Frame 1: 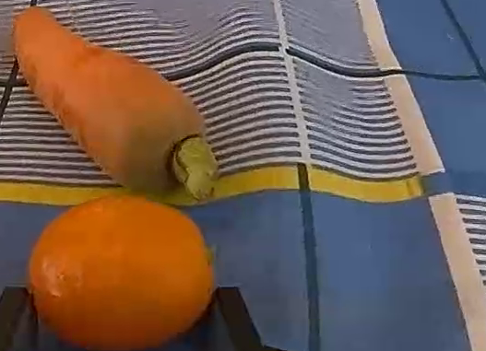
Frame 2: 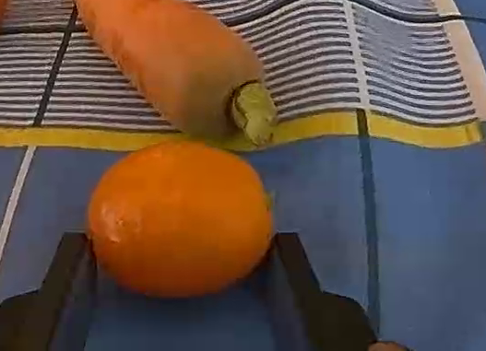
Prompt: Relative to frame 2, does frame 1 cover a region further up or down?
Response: up

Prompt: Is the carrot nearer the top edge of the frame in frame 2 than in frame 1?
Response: yes

